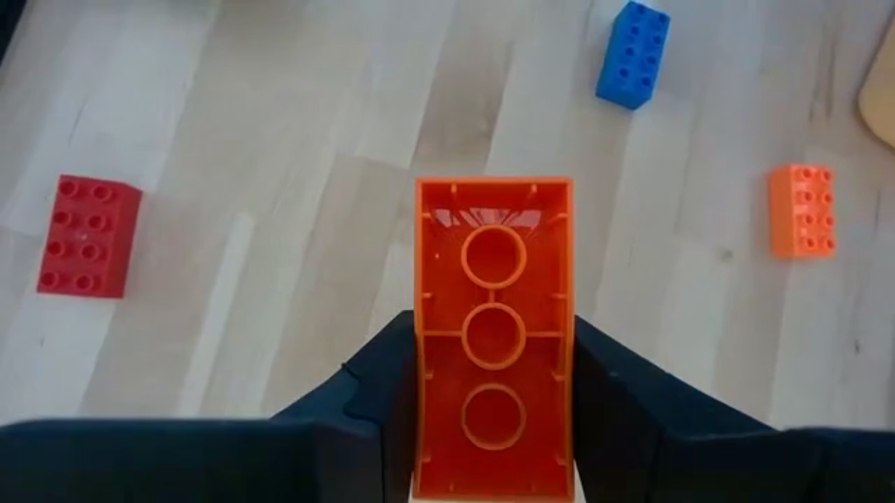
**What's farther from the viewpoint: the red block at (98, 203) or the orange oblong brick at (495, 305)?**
red block

